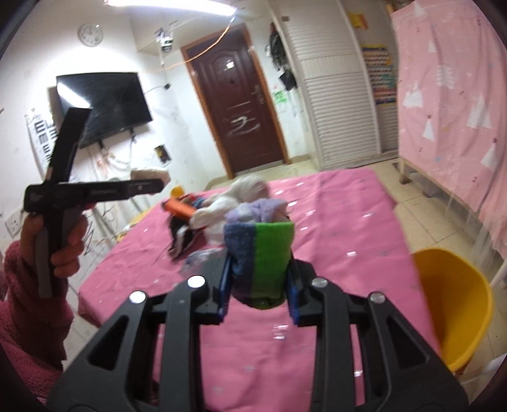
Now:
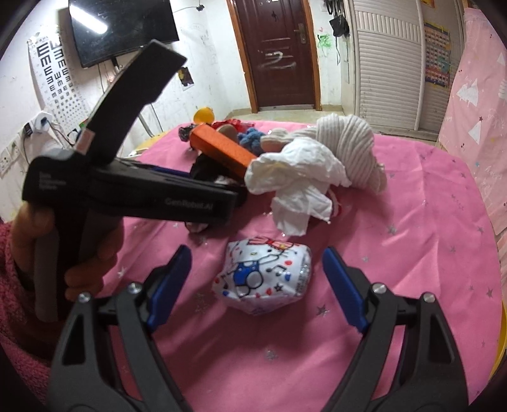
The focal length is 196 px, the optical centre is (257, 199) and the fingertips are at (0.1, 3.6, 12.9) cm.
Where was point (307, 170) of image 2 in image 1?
[218, 213]
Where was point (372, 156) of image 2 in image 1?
[269, 196]
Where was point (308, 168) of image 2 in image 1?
[219, 212]
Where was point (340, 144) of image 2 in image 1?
[242, 195]
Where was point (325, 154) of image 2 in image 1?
[230, 203]
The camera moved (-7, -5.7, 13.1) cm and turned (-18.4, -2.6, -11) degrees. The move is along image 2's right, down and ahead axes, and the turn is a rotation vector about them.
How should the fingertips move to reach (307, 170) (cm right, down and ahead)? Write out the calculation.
Match in image 1: (218, 213)
Lens distortion: small
With the camera's turn undone = (218, 213) rotated by (18.4, 2.6, 11) degrees = (230, 142)
Shift in x = 230 - 307 = -77 px
Pixels from centre = 230 - 257 = -27 px
Depth = (focal length × move right - pixels from centre × move ahead) / shift = (196 × (-7) - (-27) × 13.1) / (-77) = (-1372 - (-353.7)) / (-77) = -1018.3 / (-77) = 13.2 cm
Right of the camera = (x - centre x) × depth / focal length = (307 - 257) × 13.2 / 196 = 3.4 cm
Down from the camera = (y - centre y) × depth / focal length = (170 - 199) × 13.2 / 196 = -2.0 cm
Offset = (right, down, depth) - fingertips = (3.4, -2.0, 13.2) - (0.1, 3.6, 12.9) = (3.3, -5.6, 0.3) cm
Between the fingers? no
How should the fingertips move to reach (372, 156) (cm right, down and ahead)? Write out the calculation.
Match in image 1: (269, 196)
Lens distortion: too large to triangulate
Depth ≈ 14.5 cm
Right of the camera ≈ 10.0 cm
Down from the camera ≈ -3.8 cm
Offset = (right, down, depth) - fingertips = (10.0, -3.8, 14.5) - (0.1, 3.6, 12.9) = (9.9, -7.4, 1.6) cm
Between the fingers? no
